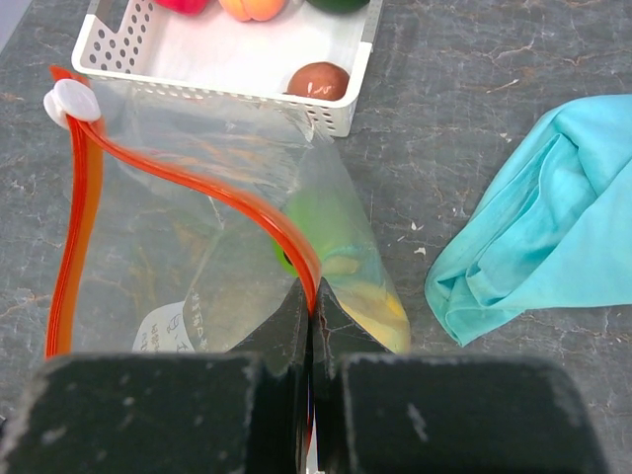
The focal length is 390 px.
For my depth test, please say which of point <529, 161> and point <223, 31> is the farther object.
Probably point <223, 31>.
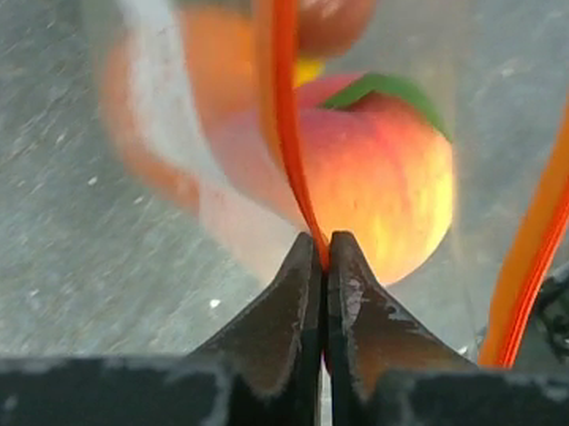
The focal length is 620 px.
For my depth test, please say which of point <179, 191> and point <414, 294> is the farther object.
Probably point <414, 294>.
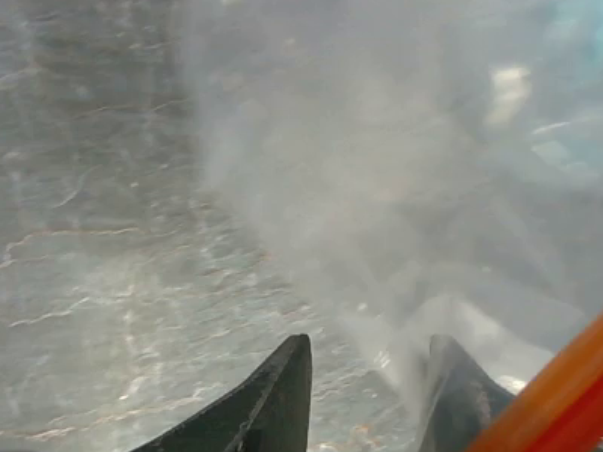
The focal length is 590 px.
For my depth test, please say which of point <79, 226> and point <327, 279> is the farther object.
Probably point <327, 279>.
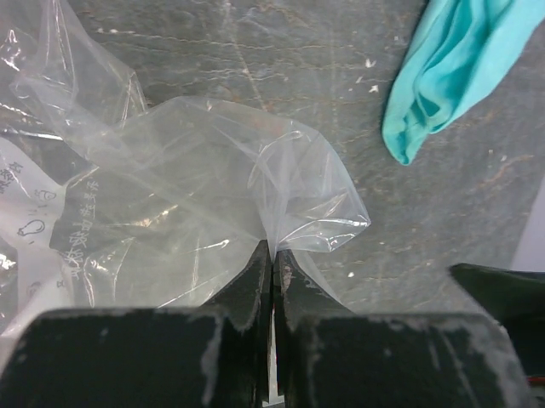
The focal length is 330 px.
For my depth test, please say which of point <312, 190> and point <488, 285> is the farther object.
Probably point <312, 190>.
